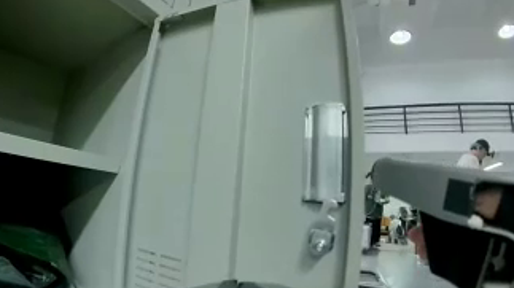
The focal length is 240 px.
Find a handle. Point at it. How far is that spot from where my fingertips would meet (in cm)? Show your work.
Where the fingertips would meet: pixel (252, 271), depth ≈ 11.0 cm
Handle: pixel (325, 158), depth ≈ 20.2 cm
Forward = object depth - fingertip depth = 20.2 - 11.0 = 9.2 cm
Right of the fingertips ≈ 7.0 cm
Down from the fingertips ≈ -5.6 cm
Distance = sqrt(forward^2 + right^2 + down^2) = sqrt(9.2^2 + 7.0^2 + (-5.6)^2) = 12.8 cm
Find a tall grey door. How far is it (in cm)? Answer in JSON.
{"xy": [285, 148], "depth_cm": 22.1}
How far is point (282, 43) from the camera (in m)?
0.24
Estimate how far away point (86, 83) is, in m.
0.45
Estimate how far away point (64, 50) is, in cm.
42.3
